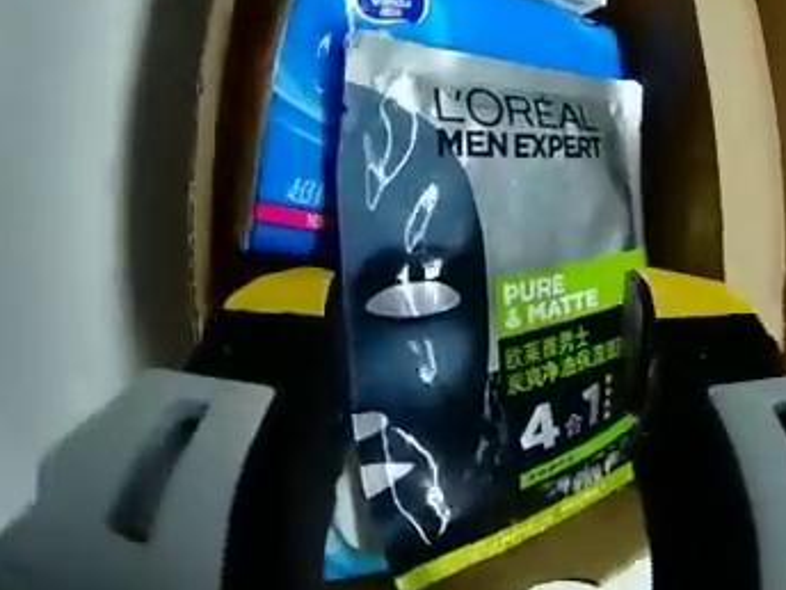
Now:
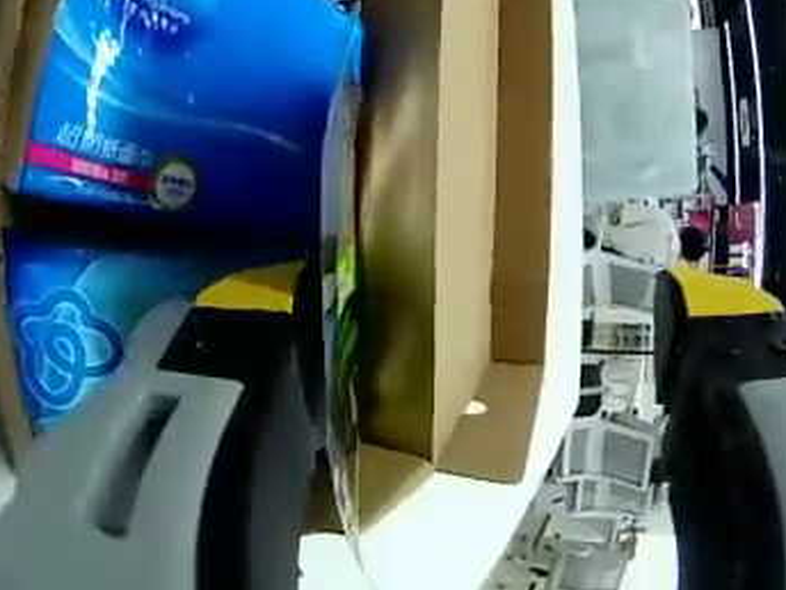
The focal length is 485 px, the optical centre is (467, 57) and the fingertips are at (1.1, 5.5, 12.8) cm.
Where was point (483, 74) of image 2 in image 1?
[752, 68]
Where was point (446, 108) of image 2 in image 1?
[719, 112]
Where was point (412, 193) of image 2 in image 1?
[695, 206]
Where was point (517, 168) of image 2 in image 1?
out of view
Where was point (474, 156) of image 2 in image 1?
[756, 157]
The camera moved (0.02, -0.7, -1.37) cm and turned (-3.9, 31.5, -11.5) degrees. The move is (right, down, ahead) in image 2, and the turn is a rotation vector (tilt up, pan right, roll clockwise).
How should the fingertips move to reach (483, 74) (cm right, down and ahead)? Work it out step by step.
Same point in image 1: (752, 68)
Lens distortion: too large to triangulate
Depth by eye ≈ 29.2 cm
Right of the camera = (x - centre x) · depth / focal length = (483 - 467) · 29.2 / 485 = 1.0 cm
Down from the camera = (y - centre y) · depth / focal length = (74 - 57) · 29.2 / 485 = 1.0 cm
From the fingertips = (right, down, depth) - fingertips = (1.0, 1.0, 29.2) - (1.1, 5.5, 12.8) = (-0.1, -4.5, 16.4) cm
Would the fingertips close on that exact spot? no
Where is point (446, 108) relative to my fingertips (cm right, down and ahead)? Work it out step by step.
Same point in image 1: (719, 112)
Lens distortion: too large to triangulate
Depth by eye ≈ 20.6 cm
Right of the camera = (x - centre x) · depth / focal length = (446 - 467) · 20.6 / 485 = -0.9 cm
Down from the camera = (y - centre y) · depth / focal length = (108 - 57) · 20.6 / 485 = 2.2 cm
From the fingertips = (right, down, depth) - fingertips = (-0.9, 2.2, 20.6) - (1.1, 5.5, 12.8) = (-2.0, -3.3, 7.8) cm
Would the fingertips close on that exact spot? no
